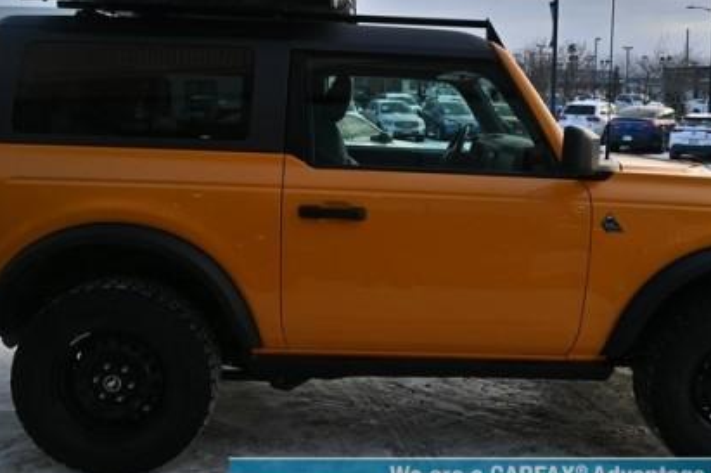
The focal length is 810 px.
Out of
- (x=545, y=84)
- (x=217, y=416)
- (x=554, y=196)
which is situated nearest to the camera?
(x=554, y=196)

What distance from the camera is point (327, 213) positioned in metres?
3.36

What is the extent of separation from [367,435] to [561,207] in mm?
1522

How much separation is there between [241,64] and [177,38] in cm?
29

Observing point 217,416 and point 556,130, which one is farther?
point 217,416

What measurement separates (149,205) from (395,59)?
1.21 m

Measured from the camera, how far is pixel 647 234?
133 inches

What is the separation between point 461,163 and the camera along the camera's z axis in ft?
11.4

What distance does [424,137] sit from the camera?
379 centimetres

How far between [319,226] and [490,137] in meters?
0.85

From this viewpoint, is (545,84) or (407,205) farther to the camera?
(545,84)

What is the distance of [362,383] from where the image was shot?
468 centimetres

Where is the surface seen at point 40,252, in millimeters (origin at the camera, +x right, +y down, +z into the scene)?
(-1303, 61, 3425)

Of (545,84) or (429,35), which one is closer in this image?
(429,35)

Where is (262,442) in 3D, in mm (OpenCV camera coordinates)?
(-446, 989, 3965)

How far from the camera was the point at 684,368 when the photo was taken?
3.46 metres

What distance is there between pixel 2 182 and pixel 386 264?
1.62m

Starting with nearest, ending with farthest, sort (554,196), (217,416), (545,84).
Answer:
1. (554,196)
2. (217,416)
3. (545,84)

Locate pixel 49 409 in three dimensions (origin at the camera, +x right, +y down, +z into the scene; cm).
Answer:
(-130, 73, 355)

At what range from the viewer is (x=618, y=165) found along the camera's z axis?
143 inches

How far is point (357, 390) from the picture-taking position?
4.58 meters

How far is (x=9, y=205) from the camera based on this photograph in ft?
11.3

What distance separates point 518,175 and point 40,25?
2.13 metres
